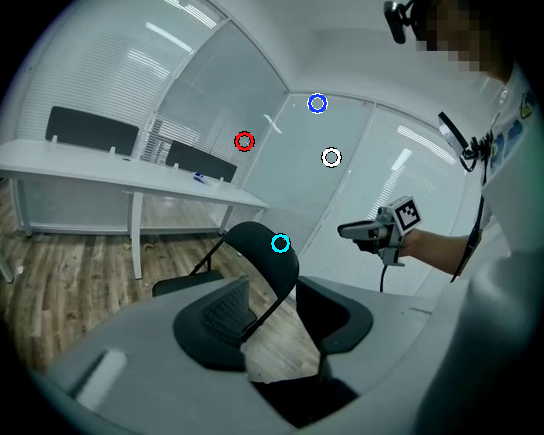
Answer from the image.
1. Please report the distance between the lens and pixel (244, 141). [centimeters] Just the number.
142.0
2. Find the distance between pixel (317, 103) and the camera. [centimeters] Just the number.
122.0
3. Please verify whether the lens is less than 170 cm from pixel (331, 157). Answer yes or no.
Yes
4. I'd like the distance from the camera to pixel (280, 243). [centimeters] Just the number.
57.8
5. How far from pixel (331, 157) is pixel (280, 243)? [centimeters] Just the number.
106.8
